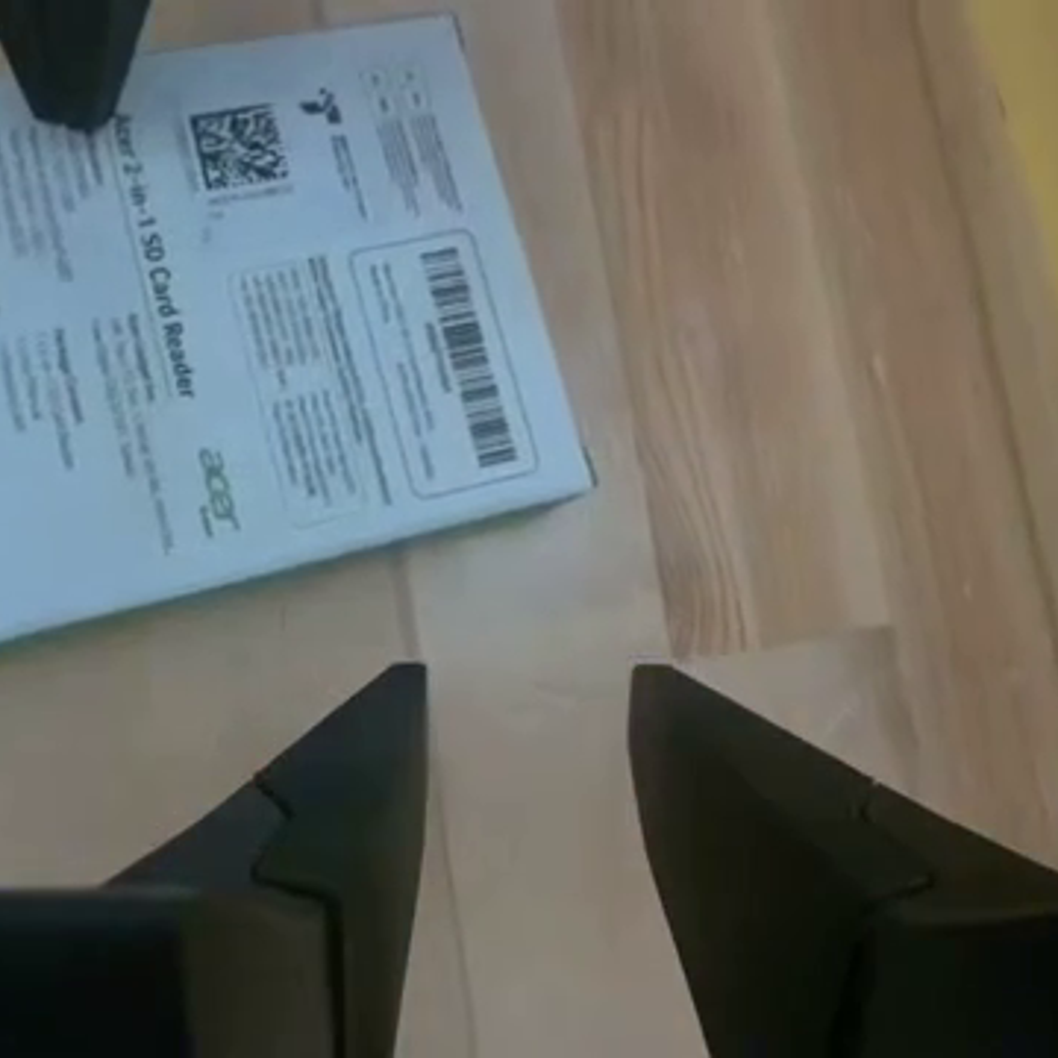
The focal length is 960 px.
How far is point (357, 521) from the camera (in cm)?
14.4
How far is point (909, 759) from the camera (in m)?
0.172
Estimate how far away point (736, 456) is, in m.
0.174
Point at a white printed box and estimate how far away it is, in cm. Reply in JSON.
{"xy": [148, 357], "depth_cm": 14.1}
